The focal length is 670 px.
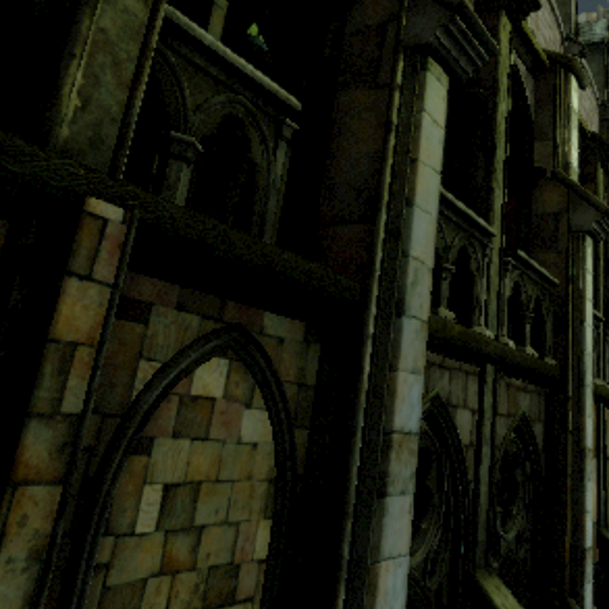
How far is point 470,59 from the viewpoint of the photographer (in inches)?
235

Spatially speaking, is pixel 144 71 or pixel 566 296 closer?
pixel 144 71

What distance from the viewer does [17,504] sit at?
3.22 metres

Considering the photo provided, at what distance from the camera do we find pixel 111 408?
153 inches

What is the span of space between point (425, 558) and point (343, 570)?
7.69ft

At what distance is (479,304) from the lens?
795 centimetres

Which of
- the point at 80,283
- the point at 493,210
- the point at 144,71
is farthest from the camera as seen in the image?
the point at 493,210

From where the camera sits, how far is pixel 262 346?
4805 mm

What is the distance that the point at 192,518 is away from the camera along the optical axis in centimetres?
445

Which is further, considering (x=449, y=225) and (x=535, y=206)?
(x=535, y=206)

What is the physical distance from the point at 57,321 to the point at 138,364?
804 mm

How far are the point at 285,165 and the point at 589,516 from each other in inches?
269

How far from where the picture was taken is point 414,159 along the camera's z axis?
5.60 metres

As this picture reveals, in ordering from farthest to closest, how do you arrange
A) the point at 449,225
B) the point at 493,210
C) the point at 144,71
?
the point at 493,210, the point at 449,225, the point at 144,71

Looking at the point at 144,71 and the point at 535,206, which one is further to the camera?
the point at 535,206

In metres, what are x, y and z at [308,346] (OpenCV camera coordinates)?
(0.06, 0.27, 5.33)

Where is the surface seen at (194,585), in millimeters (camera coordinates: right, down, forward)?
(-625, 1613, 4505)

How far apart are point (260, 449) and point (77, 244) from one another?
220cm

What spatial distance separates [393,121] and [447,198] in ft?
5.16

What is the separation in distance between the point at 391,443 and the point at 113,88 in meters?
3.26

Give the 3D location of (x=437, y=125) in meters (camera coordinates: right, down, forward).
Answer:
(1.24, -1.67, 5.89)

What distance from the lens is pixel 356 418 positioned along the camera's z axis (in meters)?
5.24

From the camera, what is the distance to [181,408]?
4322 millimetres
